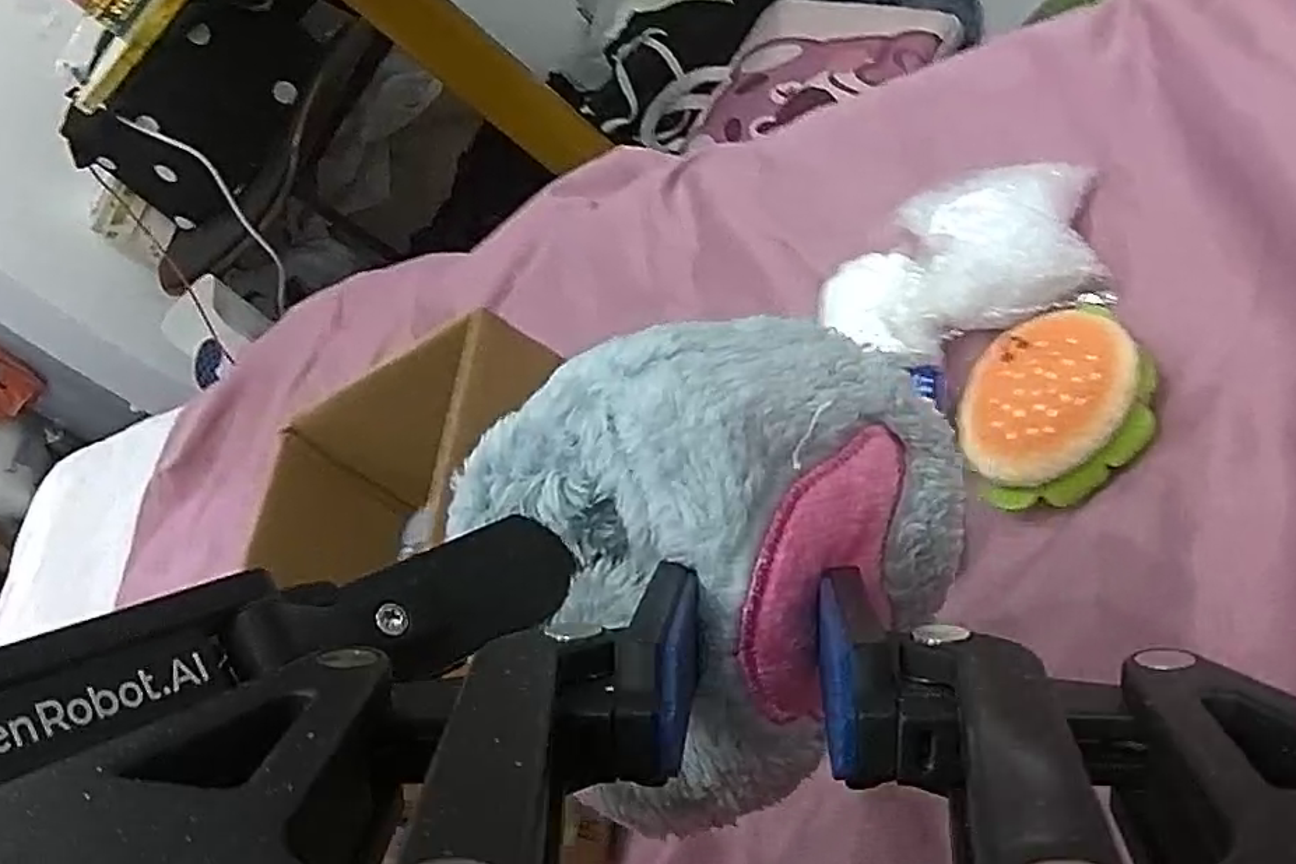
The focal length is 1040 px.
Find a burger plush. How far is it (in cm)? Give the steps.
Pixel: (1061, 413)
Endpoints: (1020, 323), (1097, 494)
Apparent size = √((1097 - 1020)² + (494 - 323)²) = 188 px
Real size ≈ 5.4 cm
Distance from the camera = focal length × real size / apparent size = 1040 × 5.4 / 188 = 29.9 cm
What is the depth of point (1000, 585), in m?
0.29
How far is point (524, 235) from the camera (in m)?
0.56
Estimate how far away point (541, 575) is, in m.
0.14
